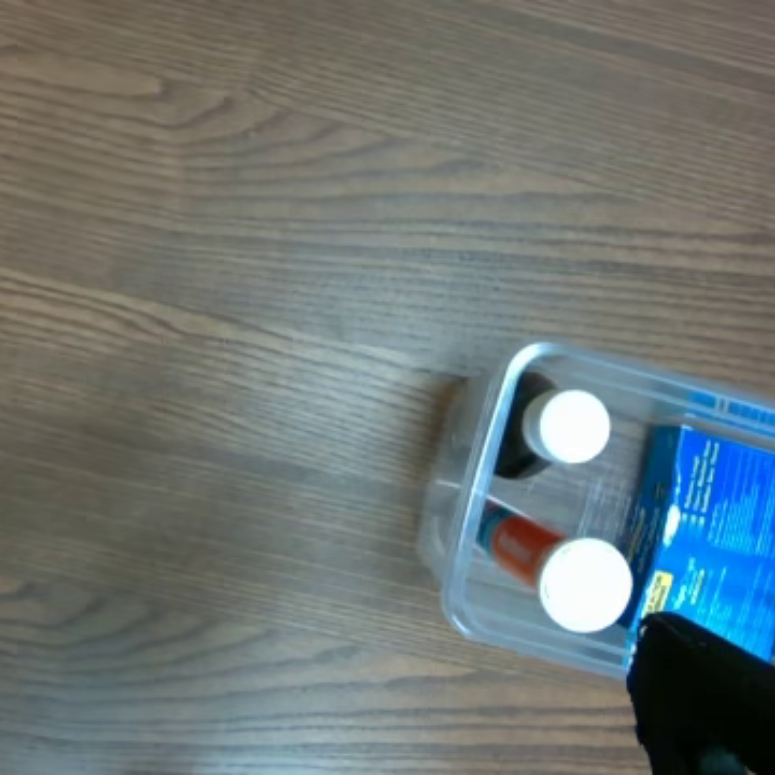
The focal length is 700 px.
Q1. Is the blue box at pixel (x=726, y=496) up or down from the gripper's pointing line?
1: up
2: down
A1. 2: down

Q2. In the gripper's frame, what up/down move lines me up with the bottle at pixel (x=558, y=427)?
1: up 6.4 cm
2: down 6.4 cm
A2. 2: down 6.4 cm

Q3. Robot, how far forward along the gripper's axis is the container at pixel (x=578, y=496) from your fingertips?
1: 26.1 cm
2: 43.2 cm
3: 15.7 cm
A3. 1: 26.1 cm

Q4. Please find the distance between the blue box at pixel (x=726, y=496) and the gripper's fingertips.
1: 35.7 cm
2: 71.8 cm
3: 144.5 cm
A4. 1: 35.7 cm

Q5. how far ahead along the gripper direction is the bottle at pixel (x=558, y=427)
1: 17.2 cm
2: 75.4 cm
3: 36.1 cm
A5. 1: 17.2 cm

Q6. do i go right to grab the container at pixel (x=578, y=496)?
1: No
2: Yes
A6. 2: Yes

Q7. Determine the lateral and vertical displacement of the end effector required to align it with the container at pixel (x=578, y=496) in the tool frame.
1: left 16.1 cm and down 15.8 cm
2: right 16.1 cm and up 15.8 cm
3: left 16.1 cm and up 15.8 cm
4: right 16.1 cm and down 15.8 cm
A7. 4: right 16.1 cm and down 15.8 cm

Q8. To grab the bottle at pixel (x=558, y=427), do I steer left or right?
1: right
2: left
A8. 1: right

